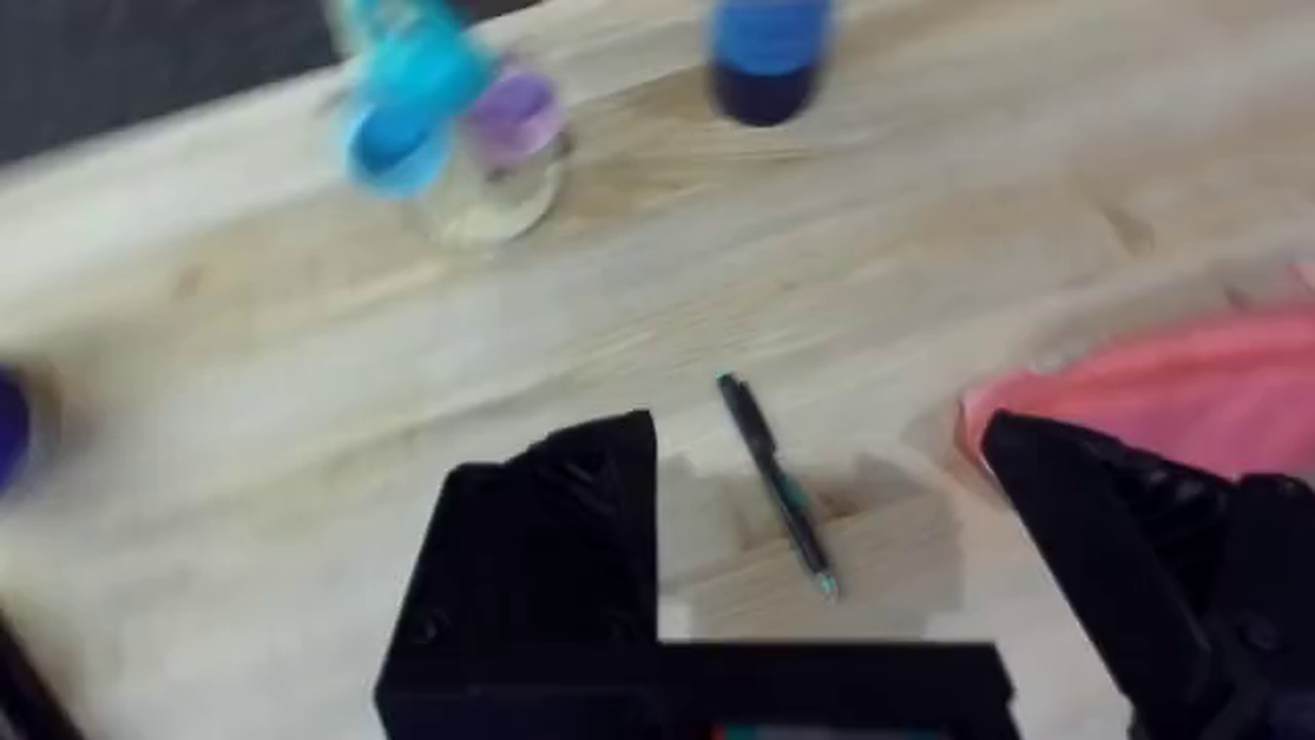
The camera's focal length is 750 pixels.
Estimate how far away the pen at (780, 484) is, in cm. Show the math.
Physical size ≈ 14.5 cm
Edge pixels: (727, 373), (835, 597)
Apparent size = √((835 − 727)² + (597 − 373)²) = 249 px
Distance from the camera = focal length × physical size / apparent size = 750 × 14.5 / 249 = 43.7 cm
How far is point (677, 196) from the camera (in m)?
0.500
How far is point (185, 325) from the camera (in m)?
0.511
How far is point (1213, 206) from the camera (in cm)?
46.5
